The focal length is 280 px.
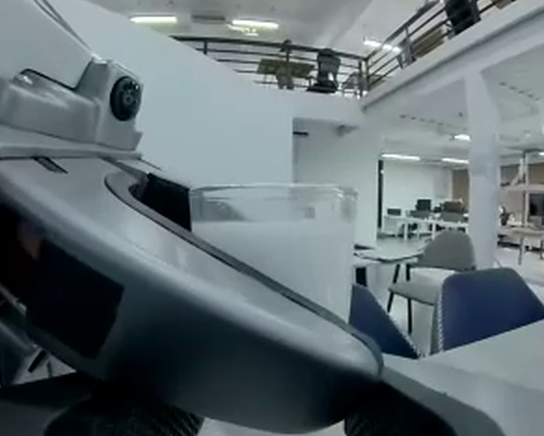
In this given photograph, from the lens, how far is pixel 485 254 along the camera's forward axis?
96.29 inches

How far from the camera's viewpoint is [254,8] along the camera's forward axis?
243.50 inches

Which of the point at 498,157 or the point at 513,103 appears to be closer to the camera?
the point at 498,157

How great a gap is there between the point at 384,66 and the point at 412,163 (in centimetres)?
349.2

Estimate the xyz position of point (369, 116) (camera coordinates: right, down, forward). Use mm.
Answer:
(1693, -1754, 4568)

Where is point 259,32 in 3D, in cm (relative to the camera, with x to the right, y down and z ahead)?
(-32.1, -500.9, 677.9)

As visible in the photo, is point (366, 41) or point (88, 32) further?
point (366, 41)

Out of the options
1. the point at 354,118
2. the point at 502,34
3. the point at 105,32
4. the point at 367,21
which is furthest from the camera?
the point at 367,21

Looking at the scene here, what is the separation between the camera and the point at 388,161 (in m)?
7.16

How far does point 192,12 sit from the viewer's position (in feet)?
20.24

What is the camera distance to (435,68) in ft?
9.55

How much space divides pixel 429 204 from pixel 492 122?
5.33 m

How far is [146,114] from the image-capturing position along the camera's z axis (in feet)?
8.53

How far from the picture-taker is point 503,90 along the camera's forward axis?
10.119 ft

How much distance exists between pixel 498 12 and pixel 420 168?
573.3 centimetres

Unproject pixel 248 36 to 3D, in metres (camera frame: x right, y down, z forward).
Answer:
(-0.623, -4.909, 6.802)

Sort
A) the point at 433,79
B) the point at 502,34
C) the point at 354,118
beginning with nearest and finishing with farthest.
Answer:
the point at 502,34, the point at 433,79, the point at 354,118

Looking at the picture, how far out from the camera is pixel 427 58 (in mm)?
2937

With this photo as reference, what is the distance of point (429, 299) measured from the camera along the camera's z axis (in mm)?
1474

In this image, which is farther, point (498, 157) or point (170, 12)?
point (170, 12)

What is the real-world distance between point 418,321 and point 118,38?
3950mm

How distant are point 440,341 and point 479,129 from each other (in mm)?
2852

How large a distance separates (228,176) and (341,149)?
3593mm
